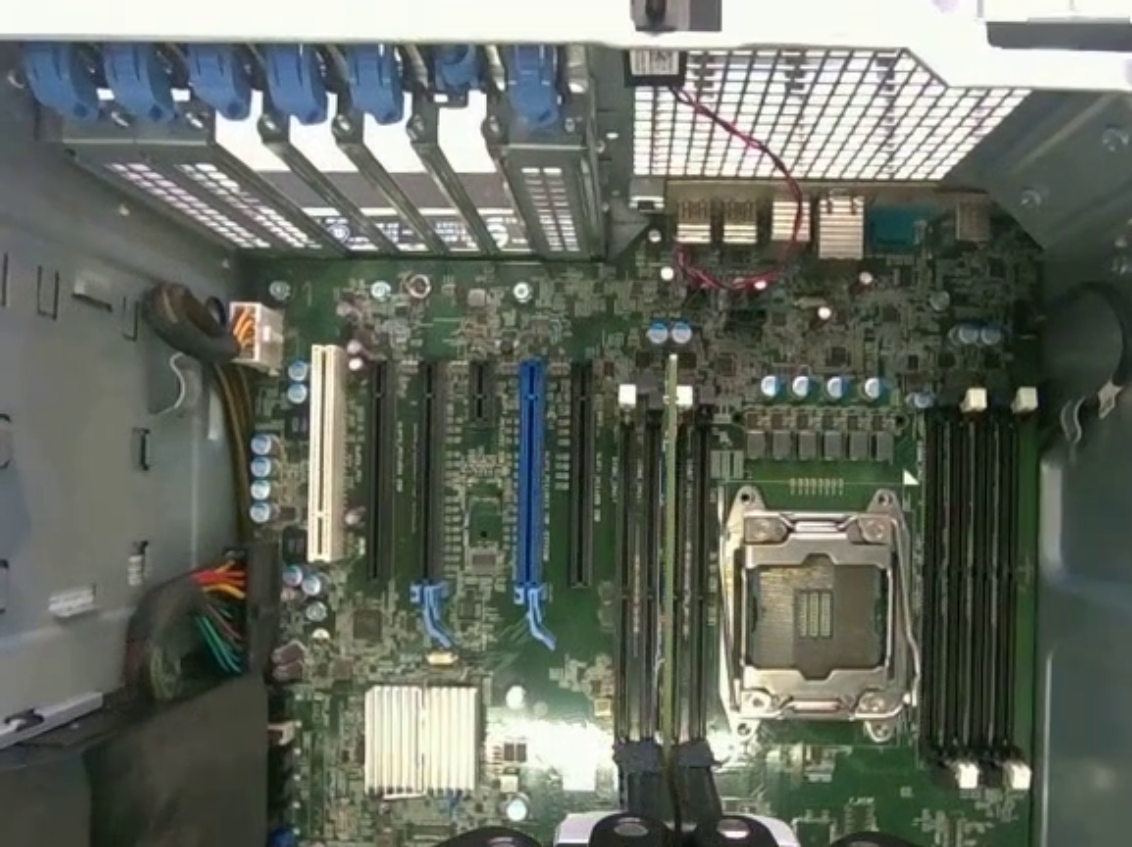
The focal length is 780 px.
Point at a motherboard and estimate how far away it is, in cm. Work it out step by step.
Pixel: (591, 508)
Edge pixels: (286, 564), (1033, 546)
Size in the image = sqrt((1033 - 286)**2 + (564 - 546)**2) = 747 px
True size ~ 30.5 cm
Distance = focal length * true size / size in the image = 780 * 30.5 / 747 = 31.8 cm
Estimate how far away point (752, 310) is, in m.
0.308
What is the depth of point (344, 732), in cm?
31.7
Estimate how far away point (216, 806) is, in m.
0.257
